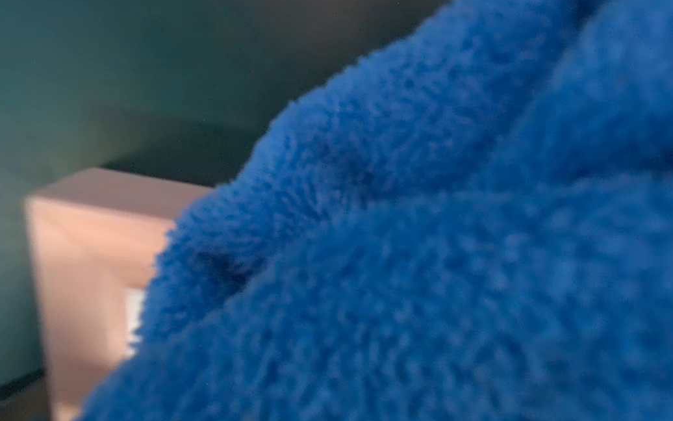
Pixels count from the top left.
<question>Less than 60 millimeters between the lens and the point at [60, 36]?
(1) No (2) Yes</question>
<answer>1</answer>
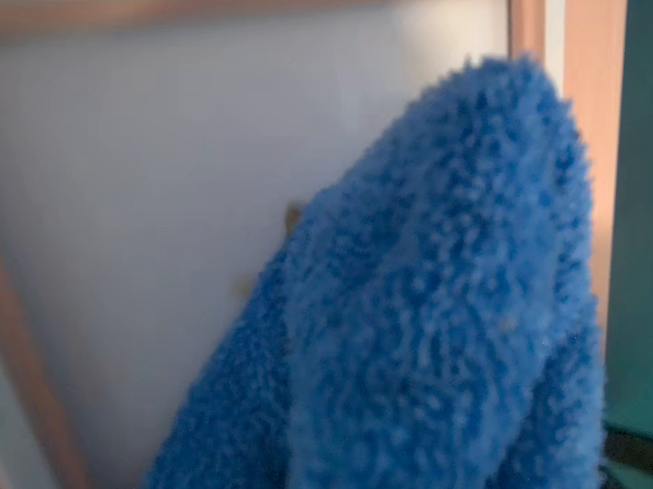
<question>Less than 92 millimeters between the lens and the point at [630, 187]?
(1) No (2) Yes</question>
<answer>1</answer>
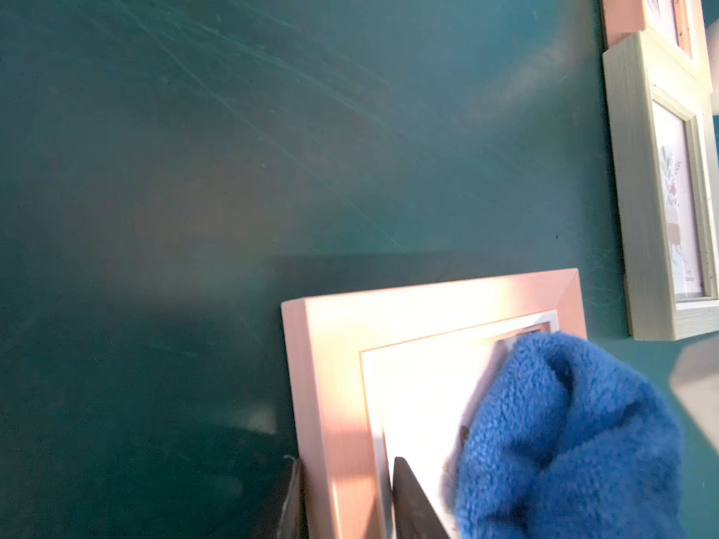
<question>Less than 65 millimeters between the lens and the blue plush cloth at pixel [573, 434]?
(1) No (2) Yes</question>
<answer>1</answer>
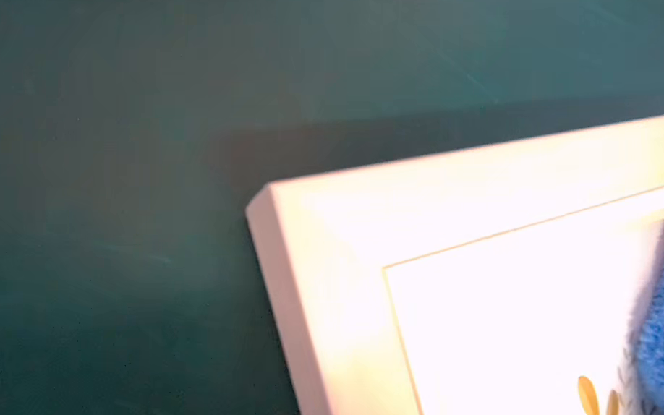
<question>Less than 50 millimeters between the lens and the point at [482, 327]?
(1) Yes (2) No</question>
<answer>2</answer>
